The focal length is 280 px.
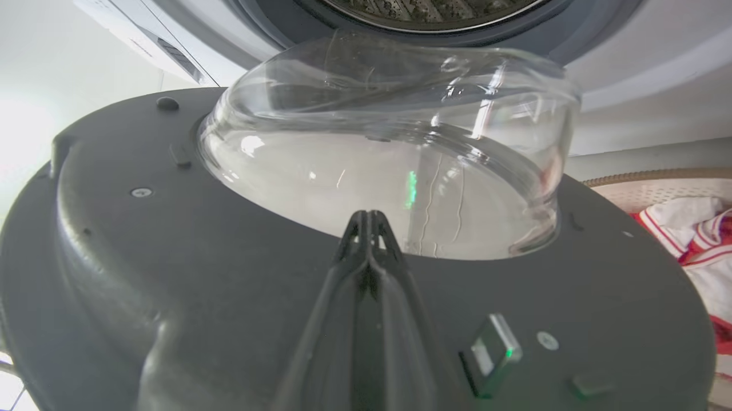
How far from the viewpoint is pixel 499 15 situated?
0.336m

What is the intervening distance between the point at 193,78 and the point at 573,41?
1.574 feet

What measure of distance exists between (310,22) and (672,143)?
50.3cm

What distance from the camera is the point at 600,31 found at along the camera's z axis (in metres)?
0.228

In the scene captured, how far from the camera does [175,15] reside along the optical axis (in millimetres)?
274

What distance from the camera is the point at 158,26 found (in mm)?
290

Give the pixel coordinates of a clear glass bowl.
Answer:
(395, 142)

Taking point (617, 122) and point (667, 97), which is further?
point (617, 122)

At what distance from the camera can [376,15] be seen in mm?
405

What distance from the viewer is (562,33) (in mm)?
247

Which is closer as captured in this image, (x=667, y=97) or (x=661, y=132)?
(x=667, y=97)

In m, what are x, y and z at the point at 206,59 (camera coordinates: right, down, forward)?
(-0.200, -0.182, 0.353)

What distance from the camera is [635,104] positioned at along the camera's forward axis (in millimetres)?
303

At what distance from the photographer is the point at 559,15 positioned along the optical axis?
0.806 feet

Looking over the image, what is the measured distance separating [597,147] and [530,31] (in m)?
0.278

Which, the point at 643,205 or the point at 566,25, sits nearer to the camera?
the point at 566,25

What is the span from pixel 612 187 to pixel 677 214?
0.085 meters

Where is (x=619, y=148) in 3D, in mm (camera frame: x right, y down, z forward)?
(388, -82, 418)
